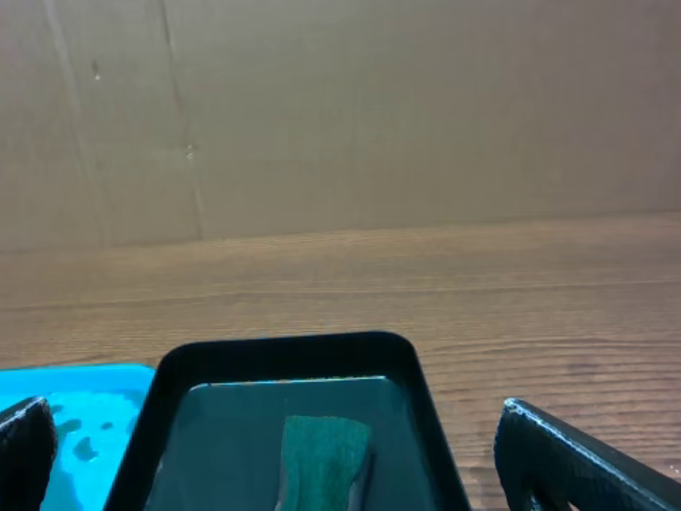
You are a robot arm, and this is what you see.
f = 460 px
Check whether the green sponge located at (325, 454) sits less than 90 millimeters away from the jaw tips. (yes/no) no
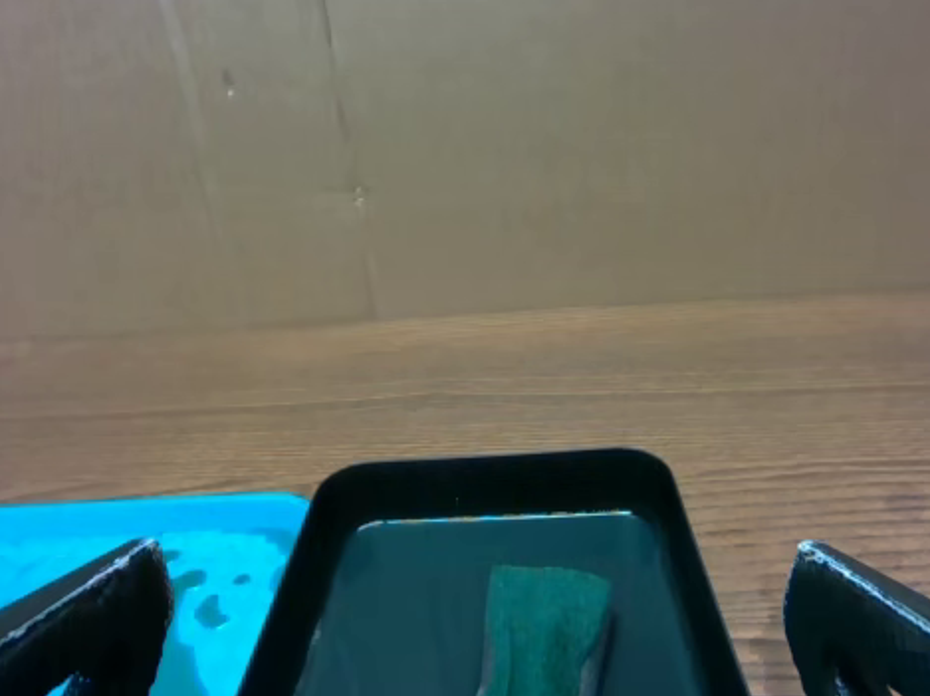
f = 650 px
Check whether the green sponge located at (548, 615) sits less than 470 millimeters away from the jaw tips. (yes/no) yes
